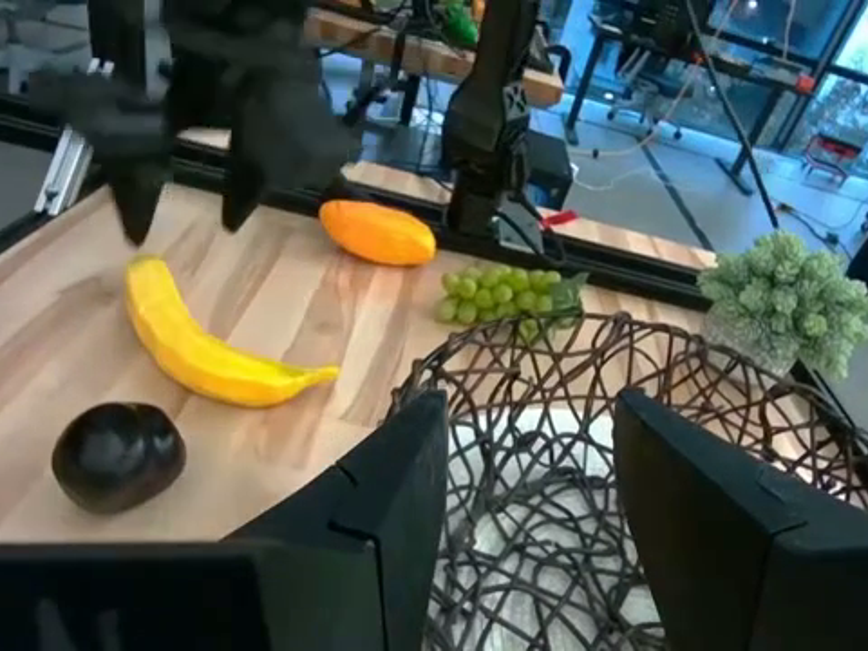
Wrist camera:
**What's the lateral misalignment of the banana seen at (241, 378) relative to the jaws? Reply in plain English.**
6.7 inches left, roughly.

**Measured only along the gripper's pointing direction, how far away from the fingertips is the banana? Reply in plain English.**
Roughly 9.7 inches ahead of the tips.

